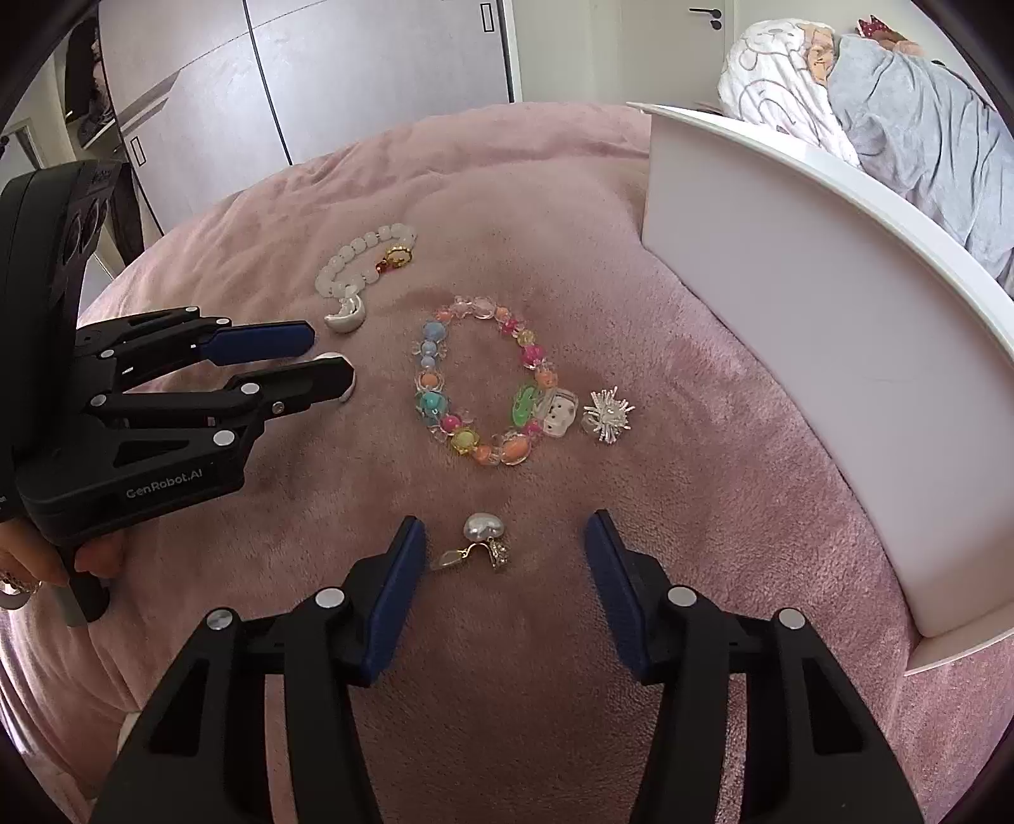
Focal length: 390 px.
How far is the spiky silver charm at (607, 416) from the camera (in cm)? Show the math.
Physical span ≈ 1.8 cm
Edges: (590, 398), (622, 432)
Apparent span = √((622 - 590)² + (432 - 398)²) = 47 px
Depth = focal length · physical span / apparent span = 390 · 1.8 / 47 = 14.9 cm
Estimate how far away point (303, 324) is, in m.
0.174
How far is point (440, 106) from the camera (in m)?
1.122
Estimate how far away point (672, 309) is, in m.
0.173
